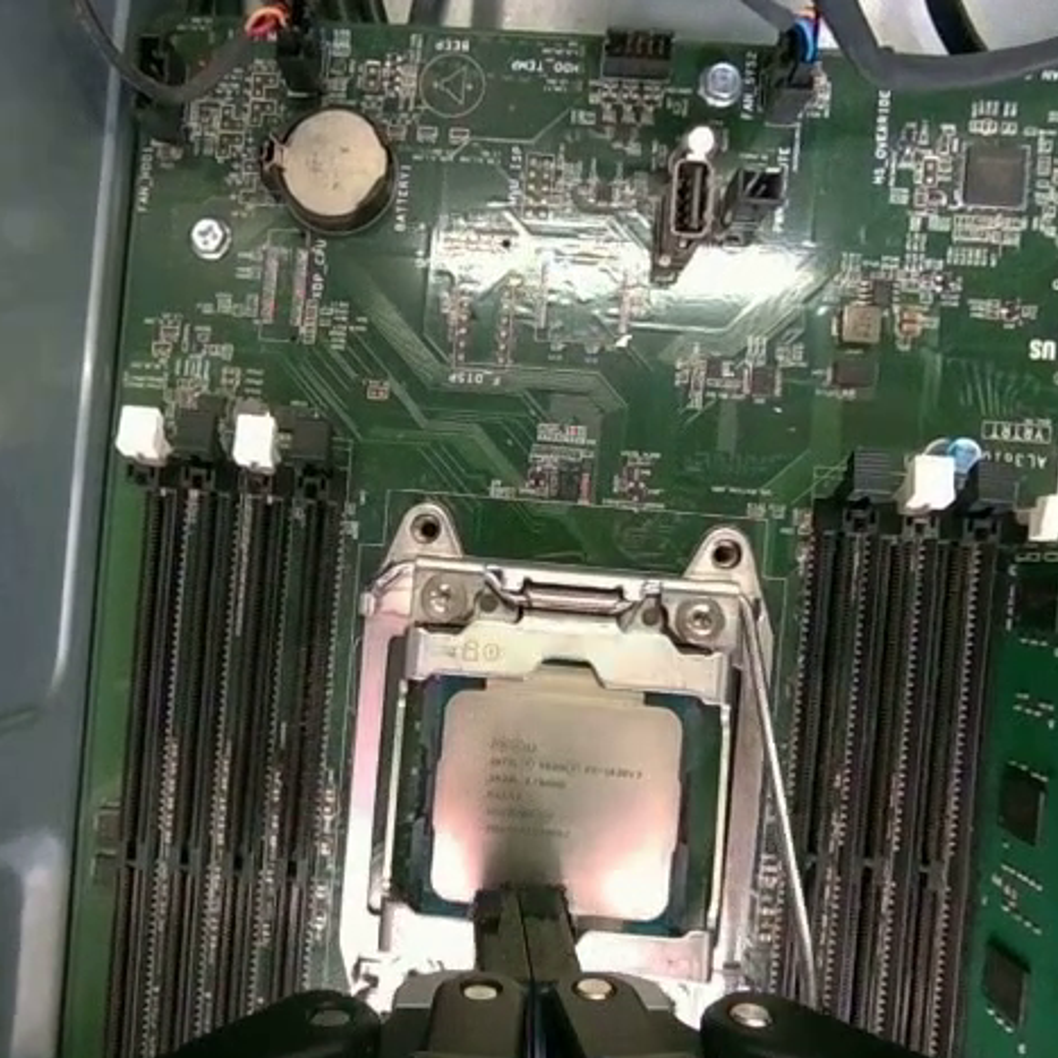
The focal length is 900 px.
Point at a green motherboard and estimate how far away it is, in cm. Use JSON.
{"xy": [485, 352], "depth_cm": 17.0}
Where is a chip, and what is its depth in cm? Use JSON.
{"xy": [995, 168], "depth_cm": 16.5}
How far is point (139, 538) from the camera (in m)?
0.171
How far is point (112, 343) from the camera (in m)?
0.172
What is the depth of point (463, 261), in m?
0.170
